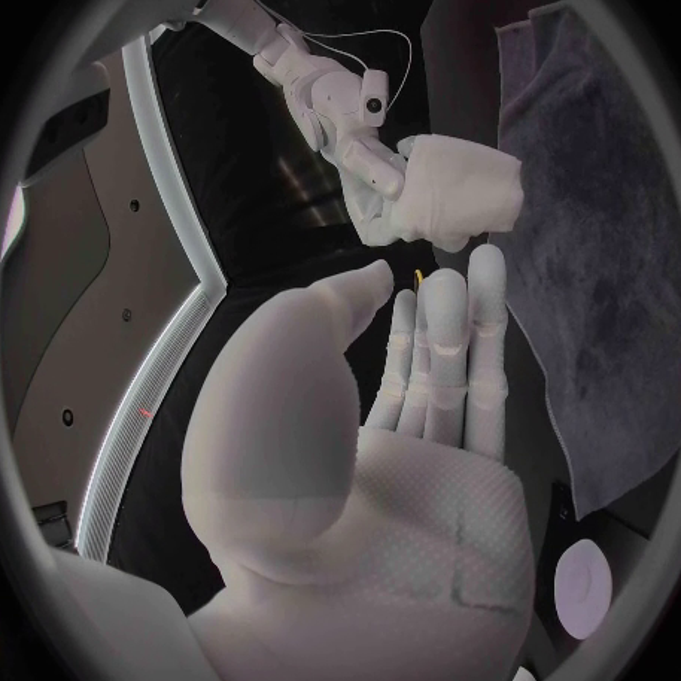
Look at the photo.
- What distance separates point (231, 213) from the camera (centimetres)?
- Its depth is about 122.9 centimetres.
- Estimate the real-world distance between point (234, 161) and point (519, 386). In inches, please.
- I'd say 61.1 inches.
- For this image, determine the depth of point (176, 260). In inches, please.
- I'd say 45.2 inches.
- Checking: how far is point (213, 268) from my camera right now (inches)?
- It's about 57.1 inches away.
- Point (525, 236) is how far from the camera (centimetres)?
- It's about 16.4 centimetres away.
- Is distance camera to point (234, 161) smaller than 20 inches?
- No.
